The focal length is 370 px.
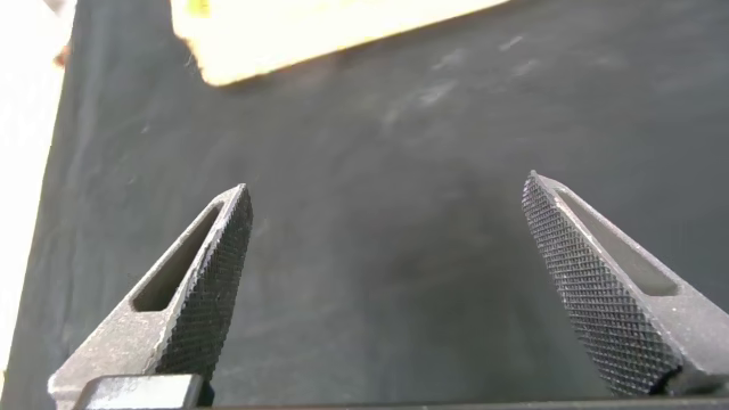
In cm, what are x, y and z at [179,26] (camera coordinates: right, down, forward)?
(-18.3, -18.2, 37.5)

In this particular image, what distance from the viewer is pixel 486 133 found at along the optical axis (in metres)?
0.344

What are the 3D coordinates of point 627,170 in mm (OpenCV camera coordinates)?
(228, -28, 308)

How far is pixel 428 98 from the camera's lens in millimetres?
375

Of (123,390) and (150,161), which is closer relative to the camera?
(123,390)

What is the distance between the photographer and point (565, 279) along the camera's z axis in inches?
4.12

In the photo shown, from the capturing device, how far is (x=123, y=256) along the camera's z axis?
331 mm

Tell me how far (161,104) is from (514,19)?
0.420 meters

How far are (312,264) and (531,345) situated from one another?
173 millimetres

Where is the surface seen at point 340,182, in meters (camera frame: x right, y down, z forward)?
(-0.016, -0.019, 0.340)

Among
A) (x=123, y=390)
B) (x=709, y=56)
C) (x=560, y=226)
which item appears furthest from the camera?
(x=709, y=56)

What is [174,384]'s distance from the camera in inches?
2.45

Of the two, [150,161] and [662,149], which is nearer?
[662,149]

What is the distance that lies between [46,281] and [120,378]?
1.166 ft

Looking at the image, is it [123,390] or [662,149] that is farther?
[662,149]

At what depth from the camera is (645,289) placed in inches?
3.15

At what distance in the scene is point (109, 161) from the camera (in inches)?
15.62

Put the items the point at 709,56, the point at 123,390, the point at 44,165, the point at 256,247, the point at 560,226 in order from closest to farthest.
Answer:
the point at 123,390, the point at 560,226, the point at 256,247, the point at 709,56, the point at 44,165

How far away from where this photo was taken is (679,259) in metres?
0.268

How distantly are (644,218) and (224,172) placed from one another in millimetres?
369

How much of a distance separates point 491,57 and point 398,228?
0.732 ft

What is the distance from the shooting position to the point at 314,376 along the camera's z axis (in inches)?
10.37

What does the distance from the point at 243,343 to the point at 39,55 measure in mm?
508
